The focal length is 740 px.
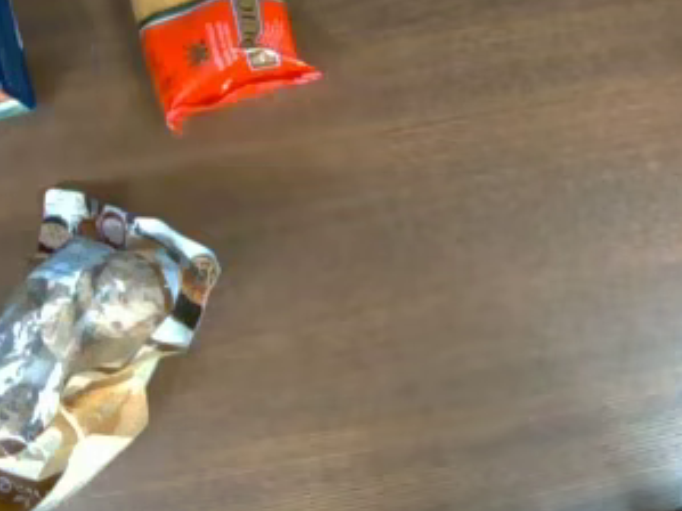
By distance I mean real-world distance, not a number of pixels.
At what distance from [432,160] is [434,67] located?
0.184 ft

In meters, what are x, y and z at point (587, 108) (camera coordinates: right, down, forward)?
(0.149, -0.089, 0.435)

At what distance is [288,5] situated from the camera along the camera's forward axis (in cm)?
43.3

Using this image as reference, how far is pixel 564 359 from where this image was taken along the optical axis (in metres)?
0.430

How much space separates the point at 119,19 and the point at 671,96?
33.2cm

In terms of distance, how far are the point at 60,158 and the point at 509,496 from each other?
0.321 m

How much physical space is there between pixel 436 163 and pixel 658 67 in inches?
5.92

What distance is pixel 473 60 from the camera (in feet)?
1.426

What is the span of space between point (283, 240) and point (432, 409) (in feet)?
0.423

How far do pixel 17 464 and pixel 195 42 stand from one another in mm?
231

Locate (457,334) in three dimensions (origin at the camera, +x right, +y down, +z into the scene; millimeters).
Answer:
(68, 45, 429)

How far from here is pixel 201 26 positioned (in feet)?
1.293

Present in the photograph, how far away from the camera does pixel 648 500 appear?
1.405 feet

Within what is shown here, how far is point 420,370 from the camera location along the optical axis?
42.8 centimetres

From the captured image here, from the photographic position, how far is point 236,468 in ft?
1.391

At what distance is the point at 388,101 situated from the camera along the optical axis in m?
0.432

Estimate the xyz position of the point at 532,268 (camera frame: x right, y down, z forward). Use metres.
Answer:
(0.113, 0.007, 0.432)

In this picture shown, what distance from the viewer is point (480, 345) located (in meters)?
0.429
